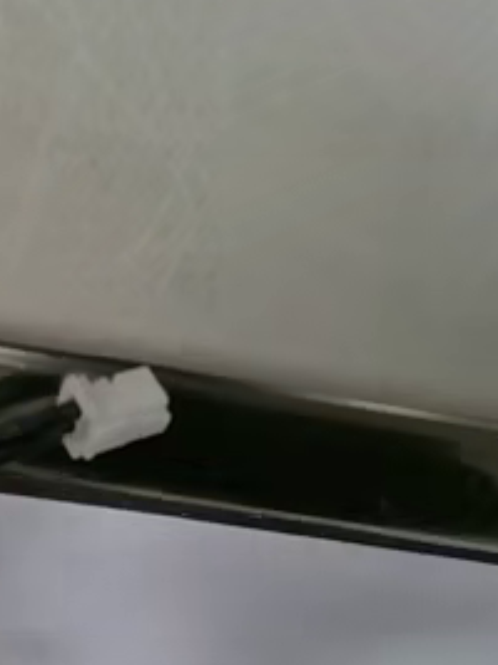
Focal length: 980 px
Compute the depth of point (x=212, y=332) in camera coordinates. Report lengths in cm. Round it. 12 cm from the camera.
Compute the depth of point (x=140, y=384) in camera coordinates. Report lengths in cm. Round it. 8 cm from the camera.
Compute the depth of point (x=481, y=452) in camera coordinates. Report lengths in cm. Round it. 12 cm from the camera.
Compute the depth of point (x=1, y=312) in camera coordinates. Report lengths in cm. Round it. 11 cm from the camera.
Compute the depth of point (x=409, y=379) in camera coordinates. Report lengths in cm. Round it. 12 cm from the camera.
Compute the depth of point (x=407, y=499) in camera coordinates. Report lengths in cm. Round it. 12 cm from the camera.
